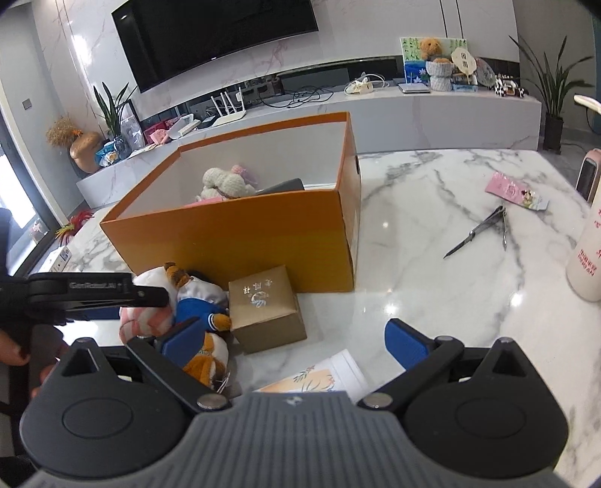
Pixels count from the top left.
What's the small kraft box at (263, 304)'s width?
It's about 5.8 centimetres across.
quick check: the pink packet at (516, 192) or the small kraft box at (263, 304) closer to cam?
The nearer one is the small kraft box.
